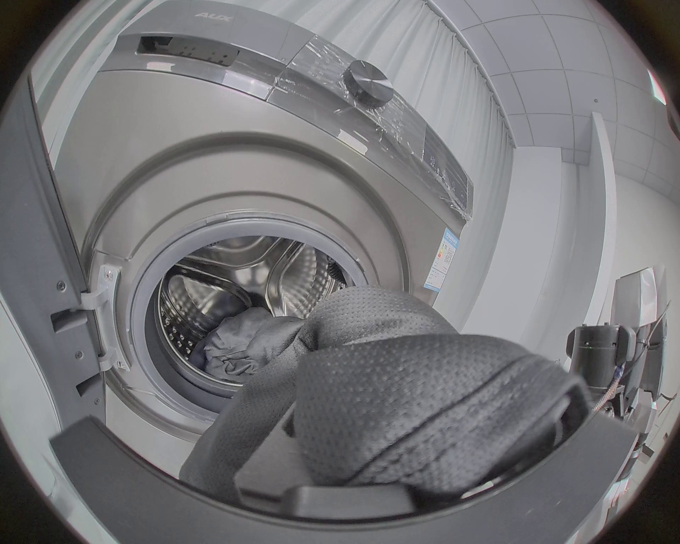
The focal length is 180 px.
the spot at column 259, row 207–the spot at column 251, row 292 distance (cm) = 34.7
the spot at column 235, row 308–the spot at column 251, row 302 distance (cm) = 4.7
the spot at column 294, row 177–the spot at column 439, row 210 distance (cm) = 22.3
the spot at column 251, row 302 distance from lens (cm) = 45.1
